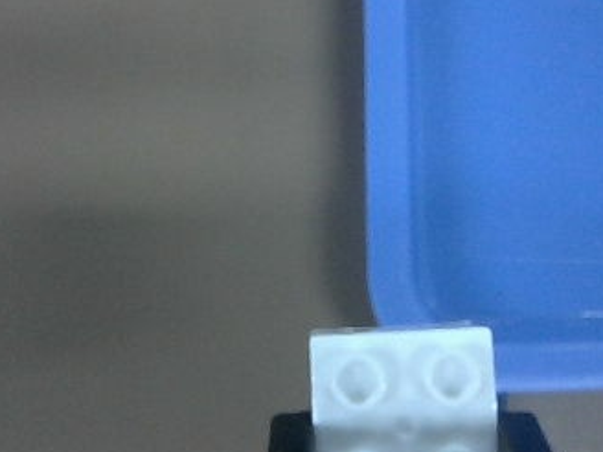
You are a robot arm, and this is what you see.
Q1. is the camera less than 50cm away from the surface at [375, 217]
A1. yes

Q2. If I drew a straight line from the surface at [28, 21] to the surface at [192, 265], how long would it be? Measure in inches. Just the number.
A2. 4.3

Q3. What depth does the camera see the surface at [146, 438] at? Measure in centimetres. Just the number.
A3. 29.3

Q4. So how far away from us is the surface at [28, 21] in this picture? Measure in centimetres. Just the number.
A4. 31.3

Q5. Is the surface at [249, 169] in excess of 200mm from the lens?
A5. yes

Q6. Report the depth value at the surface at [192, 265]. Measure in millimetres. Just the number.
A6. 302

